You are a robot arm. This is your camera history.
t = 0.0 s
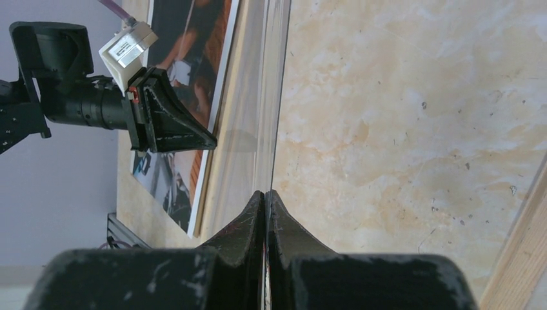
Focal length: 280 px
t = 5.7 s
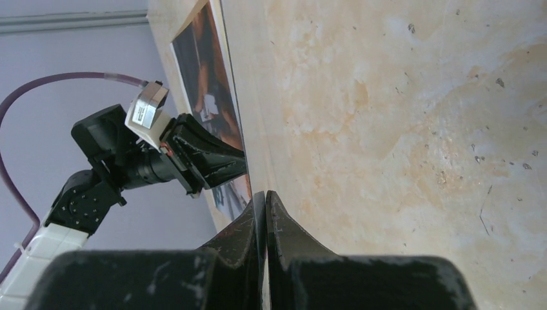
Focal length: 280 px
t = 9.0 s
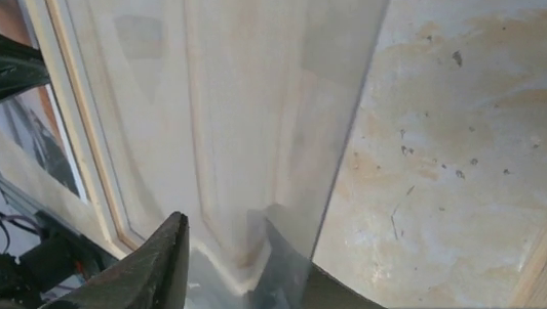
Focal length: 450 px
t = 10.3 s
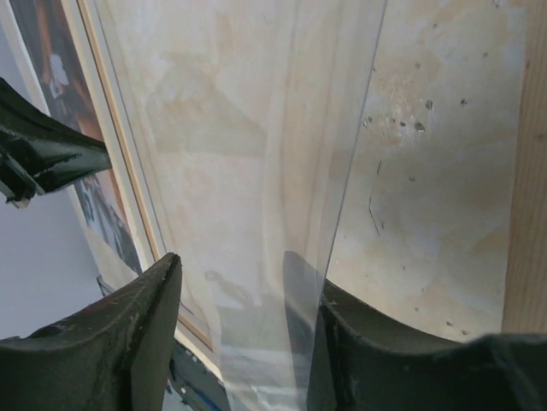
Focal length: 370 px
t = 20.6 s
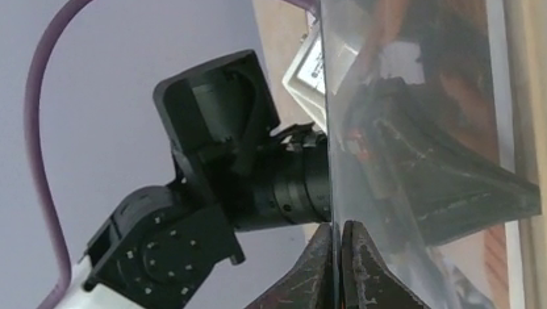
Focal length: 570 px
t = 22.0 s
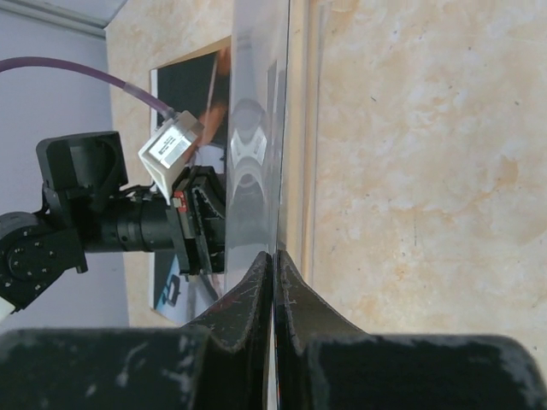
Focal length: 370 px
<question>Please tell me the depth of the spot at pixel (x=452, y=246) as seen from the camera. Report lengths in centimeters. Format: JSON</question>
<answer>{"result_cm": 27.8}</answer>
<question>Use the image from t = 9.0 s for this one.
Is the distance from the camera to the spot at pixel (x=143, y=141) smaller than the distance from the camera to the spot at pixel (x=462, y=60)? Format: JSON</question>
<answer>{"result": false}</answer>
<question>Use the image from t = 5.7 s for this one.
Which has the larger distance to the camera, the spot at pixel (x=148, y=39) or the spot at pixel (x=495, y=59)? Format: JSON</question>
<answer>{"result": "spot at pixel (x=148, y=39)"}</answer>
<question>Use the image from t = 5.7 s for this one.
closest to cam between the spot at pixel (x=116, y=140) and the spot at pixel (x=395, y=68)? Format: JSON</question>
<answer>{"result": "spot at pixel (x=395, y=68)"}</answer>
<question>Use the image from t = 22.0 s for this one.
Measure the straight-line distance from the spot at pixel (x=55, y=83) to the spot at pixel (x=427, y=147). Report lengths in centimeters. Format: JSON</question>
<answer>{"result_cm": 74.0}</answer>
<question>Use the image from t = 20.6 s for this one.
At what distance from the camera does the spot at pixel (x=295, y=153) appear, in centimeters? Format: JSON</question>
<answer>{"result_cm": 36.6}</answer>
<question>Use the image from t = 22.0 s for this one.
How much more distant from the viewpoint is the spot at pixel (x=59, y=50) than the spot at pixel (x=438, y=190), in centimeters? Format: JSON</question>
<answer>{"result_cm": 46.8}</answer>
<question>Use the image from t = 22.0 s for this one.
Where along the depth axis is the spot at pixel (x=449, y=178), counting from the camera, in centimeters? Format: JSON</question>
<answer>{"result_cm": 27.9}</answer>
